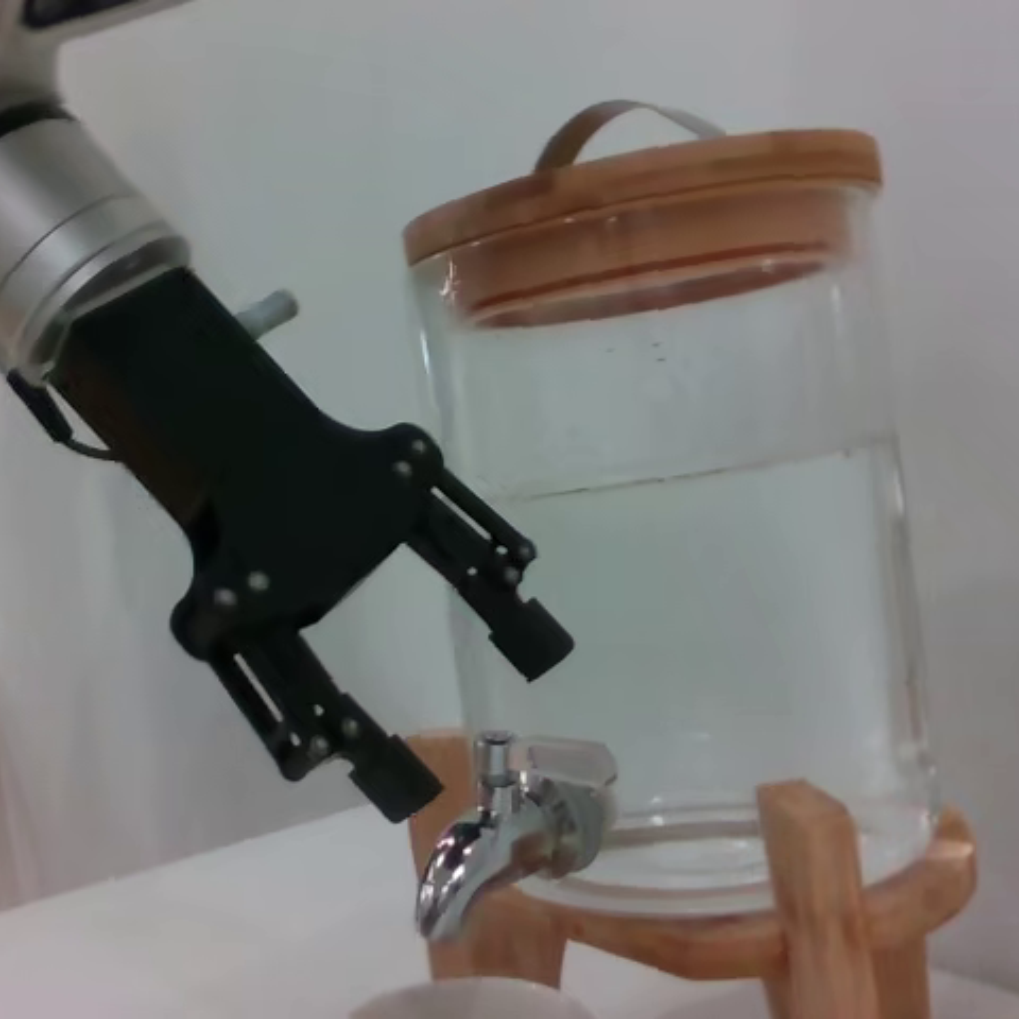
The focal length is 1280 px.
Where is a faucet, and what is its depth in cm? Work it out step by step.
Pixel: (540, 818)
Endpoints: (459, 820), (582, 868)
Apparent size = sqrt((582 - 459)^2 + (868 - 820)^2) = 132 px
True size ≈ 4.1 cm
Distance = focal length * true size / apparent size = 1280 * 4.1 / 132 = 39.8 cm
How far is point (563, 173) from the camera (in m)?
0.368
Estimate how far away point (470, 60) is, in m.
0.739
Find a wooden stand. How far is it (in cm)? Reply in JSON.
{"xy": [837, 954], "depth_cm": 34.5}
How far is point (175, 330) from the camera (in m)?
0.325
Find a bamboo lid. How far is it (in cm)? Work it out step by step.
Pixel: (710, 217)
Endpoints: (407, 241), (878, 167)
Apparent size = sqrt((878 - 407)^2 + (241 - 167)^2) = 477 px
True size ≈ 14.5 cm
Distance = focal length * true size / apparent size = 1280 * 14.5 / 477 = 38.9 cm
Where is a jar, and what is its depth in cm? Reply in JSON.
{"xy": [657, 351], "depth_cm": 37.6}
